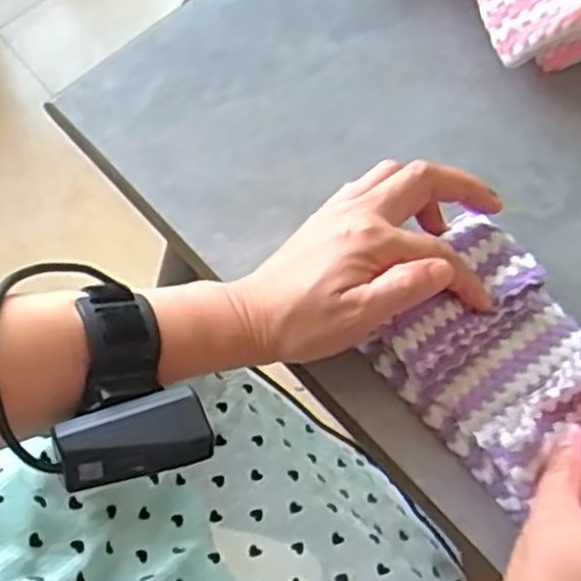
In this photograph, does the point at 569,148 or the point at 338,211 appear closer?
the point at 338,211

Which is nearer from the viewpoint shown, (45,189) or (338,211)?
(338,211)

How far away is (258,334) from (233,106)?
0.179 meters

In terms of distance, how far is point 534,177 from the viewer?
1.613 ft

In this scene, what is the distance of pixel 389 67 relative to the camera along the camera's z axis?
0.518m

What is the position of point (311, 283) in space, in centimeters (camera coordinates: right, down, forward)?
(0.9, -0.3, 38.7)

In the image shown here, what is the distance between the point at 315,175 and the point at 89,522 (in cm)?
27.2

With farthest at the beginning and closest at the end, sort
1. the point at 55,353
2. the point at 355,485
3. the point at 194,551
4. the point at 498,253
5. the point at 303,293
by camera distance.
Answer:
the point at 355,485 > the point at 194,551 > the point at 498,253 > the point at 303,293 > the point at 55,353

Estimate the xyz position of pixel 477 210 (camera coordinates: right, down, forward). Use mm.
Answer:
(101, -43, 449)

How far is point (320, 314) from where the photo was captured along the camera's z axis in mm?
382

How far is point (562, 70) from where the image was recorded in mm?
525

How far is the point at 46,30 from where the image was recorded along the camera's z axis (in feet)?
4.148

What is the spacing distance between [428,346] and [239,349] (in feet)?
0.318

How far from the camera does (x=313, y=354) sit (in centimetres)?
39.3

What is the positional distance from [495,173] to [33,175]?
90.2 centimetres

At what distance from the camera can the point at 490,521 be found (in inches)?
15.97

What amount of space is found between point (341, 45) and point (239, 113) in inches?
3.23

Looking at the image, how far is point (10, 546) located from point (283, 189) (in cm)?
27.4

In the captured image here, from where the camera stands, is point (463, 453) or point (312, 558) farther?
point (312, 558)

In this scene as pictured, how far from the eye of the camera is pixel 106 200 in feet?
3.893

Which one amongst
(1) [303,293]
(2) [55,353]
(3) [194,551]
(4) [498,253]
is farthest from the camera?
(3) [194,551]

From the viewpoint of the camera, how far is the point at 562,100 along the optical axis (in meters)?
0.519

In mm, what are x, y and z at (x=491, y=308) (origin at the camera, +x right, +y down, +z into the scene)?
(107, 11, 436)
